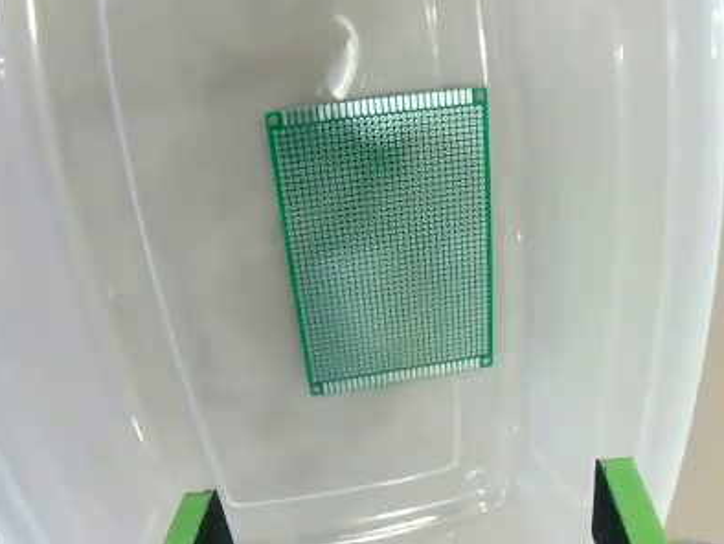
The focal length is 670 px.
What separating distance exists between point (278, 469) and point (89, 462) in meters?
0.090

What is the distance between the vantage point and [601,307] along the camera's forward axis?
22.2cm

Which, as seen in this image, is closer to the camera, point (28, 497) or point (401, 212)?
point (28, 497)

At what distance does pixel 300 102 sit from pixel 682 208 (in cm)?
13.4

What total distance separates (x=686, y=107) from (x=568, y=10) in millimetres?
63

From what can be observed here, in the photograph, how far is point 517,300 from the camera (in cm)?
27.7

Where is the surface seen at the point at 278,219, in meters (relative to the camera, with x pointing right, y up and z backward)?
(-0.031, 0.020, -0.249)

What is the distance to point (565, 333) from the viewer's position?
261 mm

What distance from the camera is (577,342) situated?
24.9 cm

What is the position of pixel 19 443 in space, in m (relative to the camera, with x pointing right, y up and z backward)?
(-0.107, -0.053, -0.185)

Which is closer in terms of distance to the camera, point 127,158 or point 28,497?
point 28,497

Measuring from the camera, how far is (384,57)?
229 mm

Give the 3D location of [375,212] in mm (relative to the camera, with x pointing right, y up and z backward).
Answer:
(5, 23, -252)

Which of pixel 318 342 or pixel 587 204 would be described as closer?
pixel 587 204

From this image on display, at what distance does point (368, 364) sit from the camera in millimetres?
280

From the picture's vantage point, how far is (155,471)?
29.1 cm

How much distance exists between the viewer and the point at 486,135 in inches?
9.64

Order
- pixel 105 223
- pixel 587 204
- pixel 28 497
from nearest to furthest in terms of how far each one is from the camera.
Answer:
pixel 28 497 < pixel 587 204 < pixel 105 223

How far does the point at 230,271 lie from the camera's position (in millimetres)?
255

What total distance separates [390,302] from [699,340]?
0.419 ft

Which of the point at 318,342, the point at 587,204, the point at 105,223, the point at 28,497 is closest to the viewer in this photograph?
the point at 28,497

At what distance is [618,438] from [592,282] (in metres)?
0.056

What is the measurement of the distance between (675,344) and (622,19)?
0.094 metres
